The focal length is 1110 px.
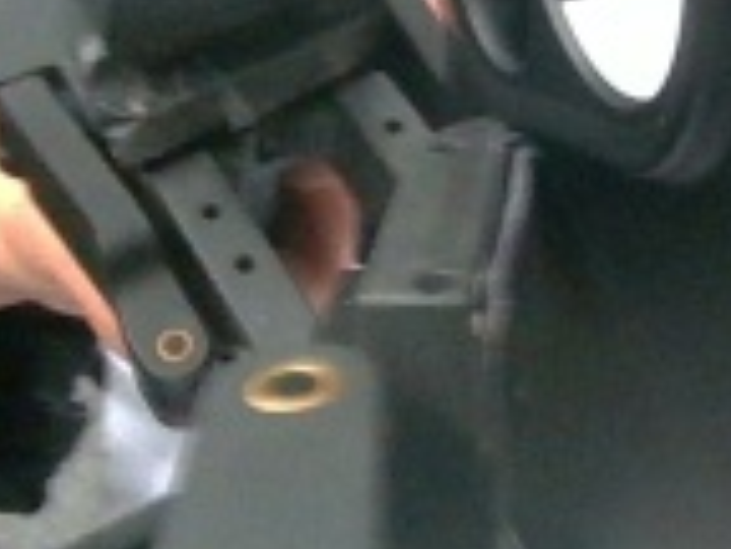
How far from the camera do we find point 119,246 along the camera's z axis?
17.0 centimetres

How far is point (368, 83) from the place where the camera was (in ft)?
0.619

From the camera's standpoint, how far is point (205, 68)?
0.592 feet

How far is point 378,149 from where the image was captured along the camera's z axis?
0.185 m

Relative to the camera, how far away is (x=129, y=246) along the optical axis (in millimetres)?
171

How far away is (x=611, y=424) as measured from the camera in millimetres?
120

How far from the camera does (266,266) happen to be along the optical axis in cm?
17.6

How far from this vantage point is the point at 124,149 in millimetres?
175

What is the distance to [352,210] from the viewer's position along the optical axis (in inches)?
8.11
